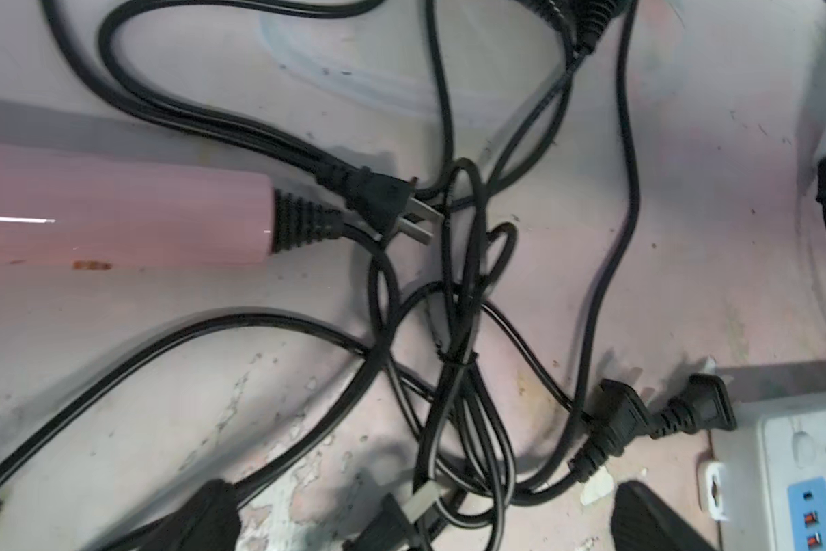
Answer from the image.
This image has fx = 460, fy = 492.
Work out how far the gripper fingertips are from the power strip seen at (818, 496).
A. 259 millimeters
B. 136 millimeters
A. 259 millimeters

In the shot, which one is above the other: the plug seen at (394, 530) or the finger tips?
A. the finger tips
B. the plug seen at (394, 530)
A. the finger tips

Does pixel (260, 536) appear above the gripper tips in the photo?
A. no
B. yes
A. no

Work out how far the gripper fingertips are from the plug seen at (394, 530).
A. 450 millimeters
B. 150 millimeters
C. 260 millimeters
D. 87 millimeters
D. 87 millimeters

